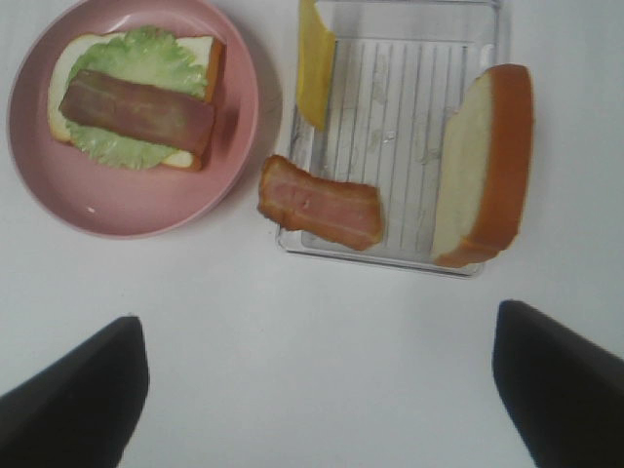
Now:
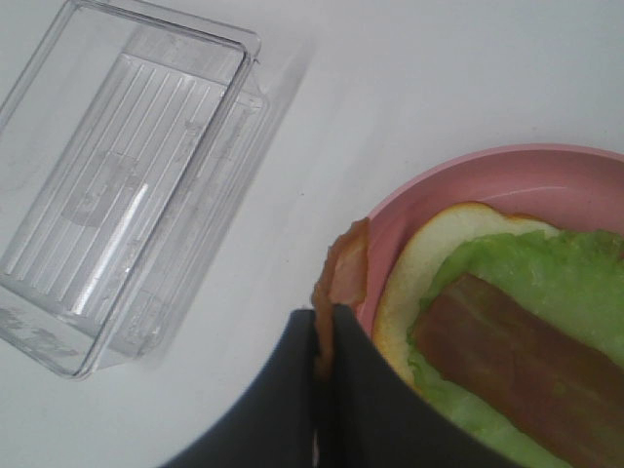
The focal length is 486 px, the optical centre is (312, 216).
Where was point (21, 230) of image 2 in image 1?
out of view
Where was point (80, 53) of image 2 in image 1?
out of view
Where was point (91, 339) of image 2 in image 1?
out of view
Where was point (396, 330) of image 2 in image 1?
[55, 112]
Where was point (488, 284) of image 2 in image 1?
[94, 71]
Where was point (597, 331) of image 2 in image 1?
[149, 76]
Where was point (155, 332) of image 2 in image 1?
out of view
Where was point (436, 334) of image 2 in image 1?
[70, 105]
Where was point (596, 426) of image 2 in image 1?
[151, 119]
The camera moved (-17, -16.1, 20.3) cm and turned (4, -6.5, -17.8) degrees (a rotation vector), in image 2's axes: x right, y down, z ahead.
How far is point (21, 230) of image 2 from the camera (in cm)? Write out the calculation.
In image 1: out of view, so can't triangulate
Depth by eye ≈ 31.4 cm
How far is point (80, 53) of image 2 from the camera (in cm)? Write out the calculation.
In image 1: out of view, so can't triangulate
Depth by eye ≈ 33.8 cm
